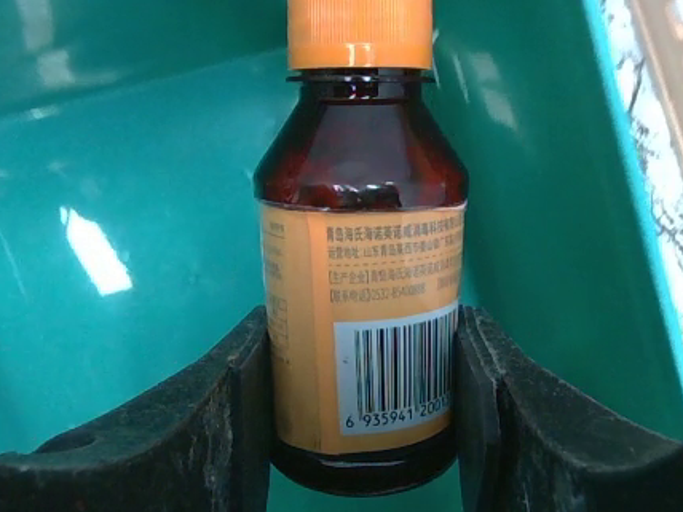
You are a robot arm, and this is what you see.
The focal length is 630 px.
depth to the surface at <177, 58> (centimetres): 21
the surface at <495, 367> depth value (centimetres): 10
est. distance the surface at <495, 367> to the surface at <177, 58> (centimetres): 16
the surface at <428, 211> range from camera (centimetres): 11
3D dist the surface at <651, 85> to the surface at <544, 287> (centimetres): 12
